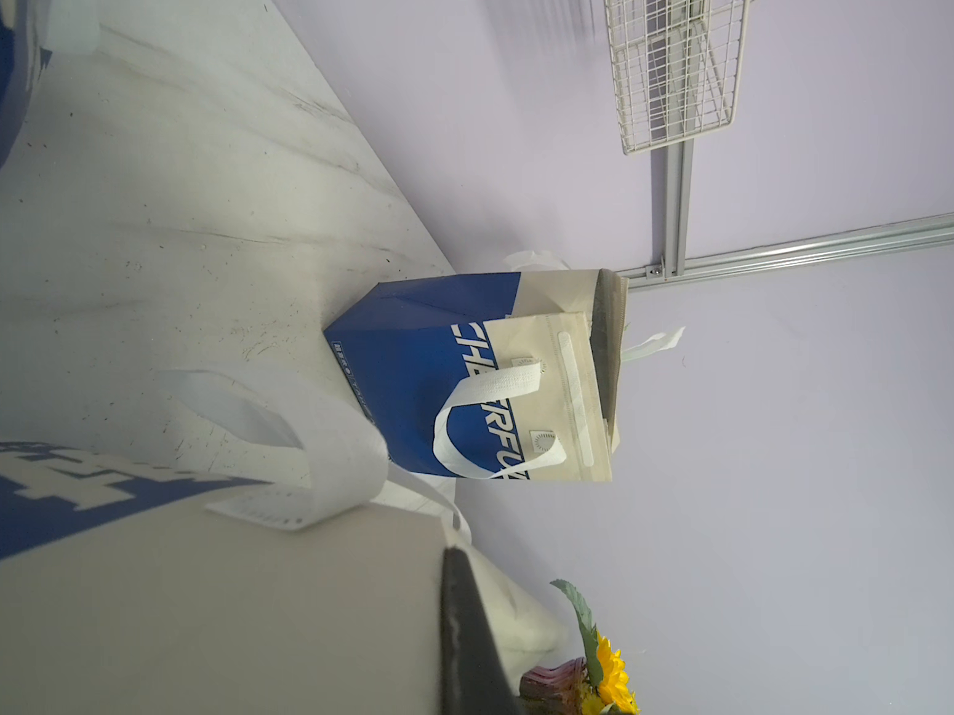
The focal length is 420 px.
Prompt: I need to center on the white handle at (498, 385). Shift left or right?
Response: right

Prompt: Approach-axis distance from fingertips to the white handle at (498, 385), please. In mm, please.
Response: 248

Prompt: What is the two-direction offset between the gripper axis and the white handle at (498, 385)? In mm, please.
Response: 47 right; 110 down

